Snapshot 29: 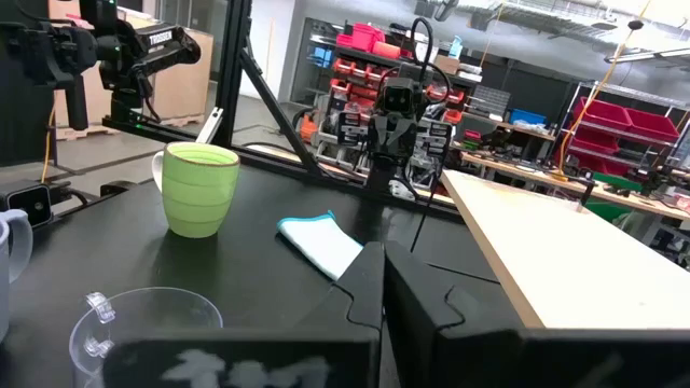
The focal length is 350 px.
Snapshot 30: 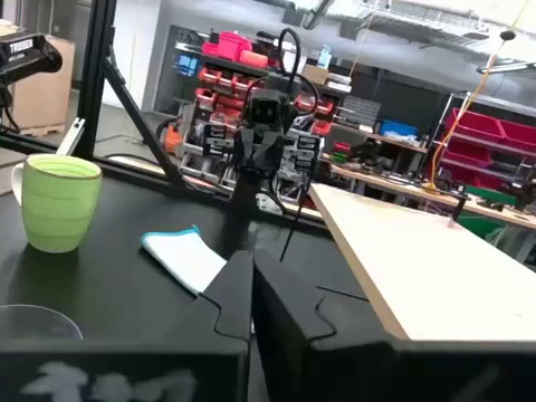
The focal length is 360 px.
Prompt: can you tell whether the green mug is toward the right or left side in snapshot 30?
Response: Left.

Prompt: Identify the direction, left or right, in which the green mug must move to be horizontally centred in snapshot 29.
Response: Right.

